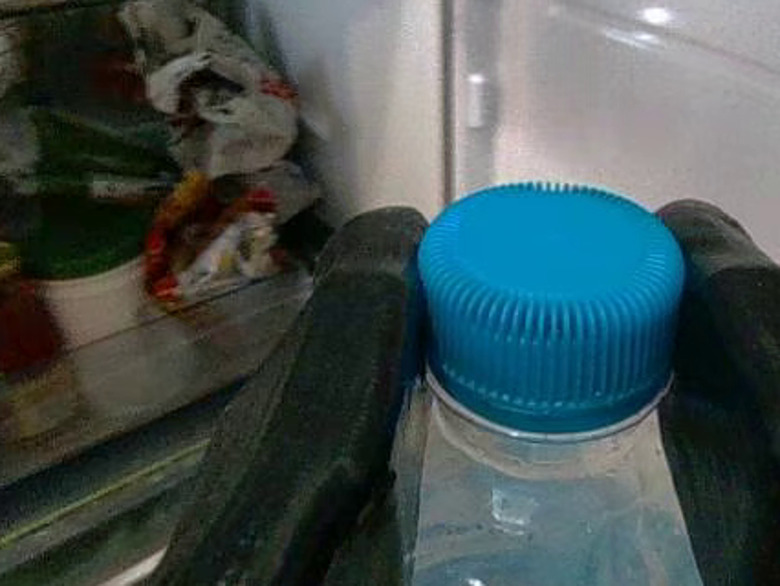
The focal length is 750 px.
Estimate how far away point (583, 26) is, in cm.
35.3
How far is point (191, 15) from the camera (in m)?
0.637
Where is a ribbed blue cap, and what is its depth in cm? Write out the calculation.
Position in the image: (552, 281)
Edges: (429, 309), (676, 309)
Apparent size = 676 − 429 = 247 px
Real size ≈ 2.5 cm
Distance from the camera = focal length × real size ÷ apparent size = 750 × 2.5 ÷ 247 = 7.6 cm
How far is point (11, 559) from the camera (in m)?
0.546
